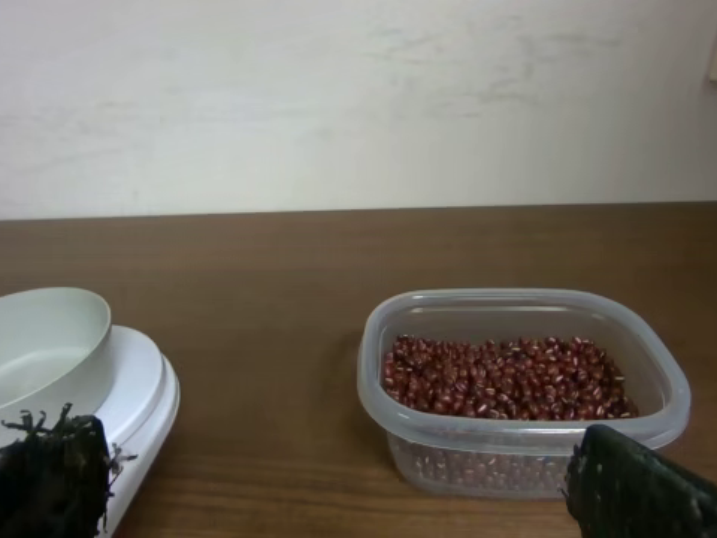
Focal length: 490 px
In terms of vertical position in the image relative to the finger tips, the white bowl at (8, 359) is further up.
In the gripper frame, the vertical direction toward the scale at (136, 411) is down.
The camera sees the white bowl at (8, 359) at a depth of 0.323 metres.
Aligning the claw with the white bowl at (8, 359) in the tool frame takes 0.229 metres left and 0.118 metres down.
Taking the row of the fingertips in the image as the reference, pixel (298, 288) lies above it.
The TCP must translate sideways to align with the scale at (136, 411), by 0.128 metres left.
